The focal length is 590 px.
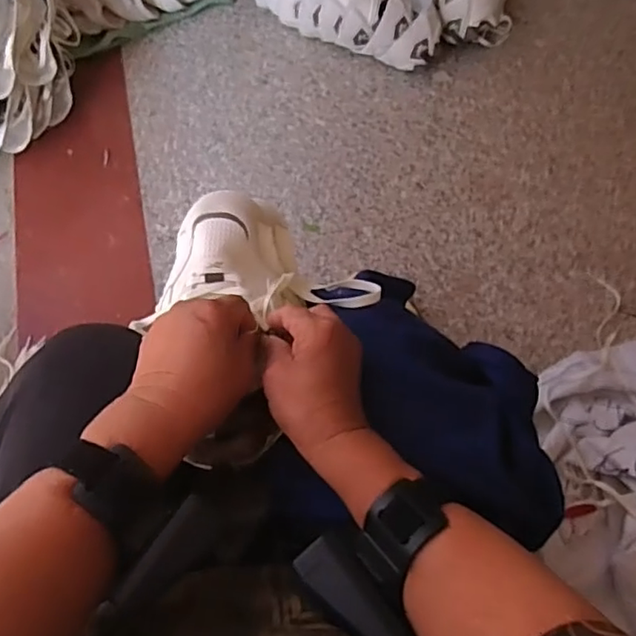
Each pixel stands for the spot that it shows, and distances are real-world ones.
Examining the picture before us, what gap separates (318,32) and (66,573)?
42.39 inches

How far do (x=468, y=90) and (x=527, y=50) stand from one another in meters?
0.180

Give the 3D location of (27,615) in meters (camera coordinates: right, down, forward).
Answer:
(-0.135, 0.137, 0.282)

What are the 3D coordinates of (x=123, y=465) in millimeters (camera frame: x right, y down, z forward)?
(-106, 80, 326)

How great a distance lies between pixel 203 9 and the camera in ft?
3.854

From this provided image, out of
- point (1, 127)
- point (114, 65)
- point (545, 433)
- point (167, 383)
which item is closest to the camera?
point (167, 383)

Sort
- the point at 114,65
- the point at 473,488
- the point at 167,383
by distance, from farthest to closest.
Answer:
the point at 114,65, the point at 473,488, the point at 167,383

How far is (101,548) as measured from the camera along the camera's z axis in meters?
0.316

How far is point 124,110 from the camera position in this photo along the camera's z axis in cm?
107.6

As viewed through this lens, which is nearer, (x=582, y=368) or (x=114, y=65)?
(x=582, y=368)

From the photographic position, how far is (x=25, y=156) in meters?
1.024

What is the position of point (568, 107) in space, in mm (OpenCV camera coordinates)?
(495, -415, 1150)

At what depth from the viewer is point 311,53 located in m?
1.160

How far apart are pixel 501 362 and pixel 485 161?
0.640 m

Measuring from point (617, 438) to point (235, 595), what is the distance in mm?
663

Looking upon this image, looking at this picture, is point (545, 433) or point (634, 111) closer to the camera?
point (545, 433)

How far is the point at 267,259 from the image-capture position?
20.08 inches

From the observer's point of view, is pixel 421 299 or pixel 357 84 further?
pixel 357 84

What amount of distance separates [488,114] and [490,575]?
1012 millimetres

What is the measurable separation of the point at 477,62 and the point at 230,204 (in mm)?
900

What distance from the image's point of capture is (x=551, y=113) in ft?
3.760

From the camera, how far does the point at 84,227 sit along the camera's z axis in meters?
0.999

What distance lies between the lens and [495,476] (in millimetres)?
445
